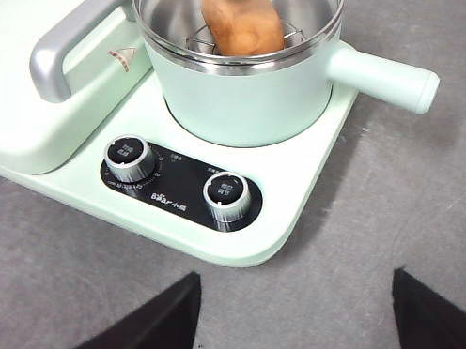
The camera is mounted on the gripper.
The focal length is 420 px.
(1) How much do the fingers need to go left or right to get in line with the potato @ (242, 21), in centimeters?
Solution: 3.9 to the left
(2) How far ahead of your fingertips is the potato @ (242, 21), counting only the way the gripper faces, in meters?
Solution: 0.235
